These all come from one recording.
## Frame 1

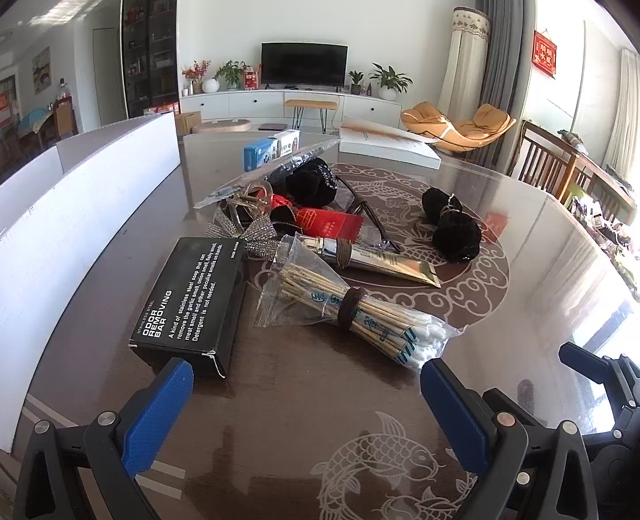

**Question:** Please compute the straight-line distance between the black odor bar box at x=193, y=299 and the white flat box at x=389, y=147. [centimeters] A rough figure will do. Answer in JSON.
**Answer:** {"estimate_cm": 46}

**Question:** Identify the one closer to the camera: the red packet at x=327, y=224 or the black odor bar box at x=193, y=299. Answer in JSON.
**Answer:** {"estimate": "black odor bar box"}

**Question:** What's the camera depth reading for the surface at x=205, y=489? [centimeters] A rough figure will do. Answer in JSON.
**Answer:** {"estimate_cm": 10}

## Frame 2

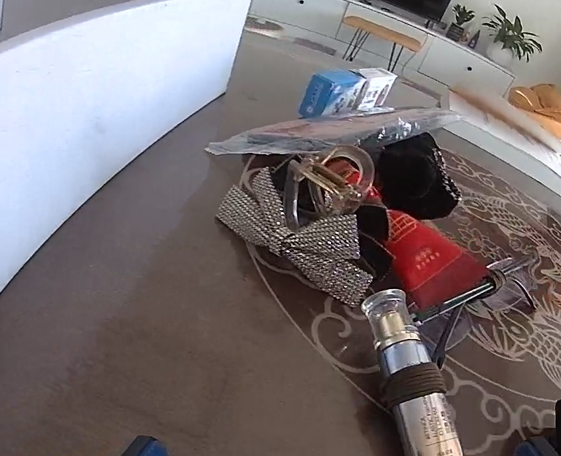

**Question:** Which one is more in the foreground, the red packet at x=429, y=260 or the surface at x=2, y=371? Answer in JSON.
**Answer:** {"estimate": "surface at x=2, y=371"}

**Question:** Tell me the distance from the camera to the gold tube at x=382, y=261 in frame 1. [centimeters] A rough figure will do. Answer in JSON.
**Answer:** {"estimate_cm": 23}

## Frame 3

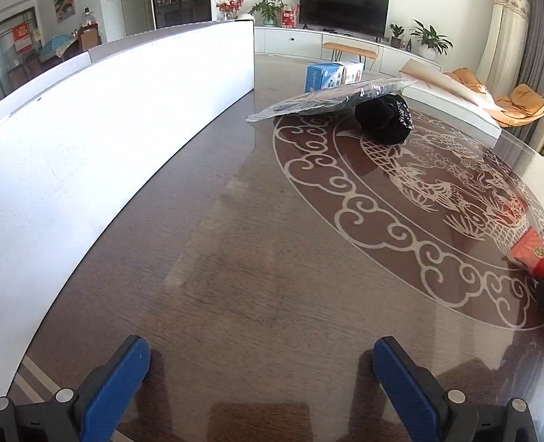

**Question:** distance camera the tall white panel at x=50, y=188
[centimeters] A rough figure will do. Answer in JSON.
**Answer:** {"estimate_cm": 10}

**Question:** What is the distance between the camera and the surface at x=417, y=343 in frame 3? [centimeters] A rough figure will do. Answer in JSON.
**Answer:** {"estimate_cm": 11}

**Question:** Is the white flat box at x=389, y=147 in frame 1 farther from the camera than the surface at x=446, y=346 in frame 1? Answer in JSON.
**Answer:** {"estimate": true}

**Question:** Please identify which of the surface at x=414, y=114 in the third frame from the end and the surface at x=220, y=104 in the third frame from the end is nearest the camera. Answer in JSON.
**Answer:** {"estimate": "surface at x=414, y=114 in the third frame from the end"}

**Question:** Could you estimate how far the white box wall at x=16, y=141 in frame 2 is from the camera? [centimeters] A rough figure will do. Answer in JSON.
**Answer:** {"estimate_cm": 14}

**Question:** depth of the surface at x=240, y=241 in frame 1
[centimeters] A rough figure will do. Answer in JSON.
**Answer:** {"estimate_cm": 20}

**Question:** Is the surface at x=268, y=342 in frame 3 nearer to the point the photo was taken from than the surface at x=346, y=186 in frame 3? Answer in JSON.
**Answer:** {"estimate": true}

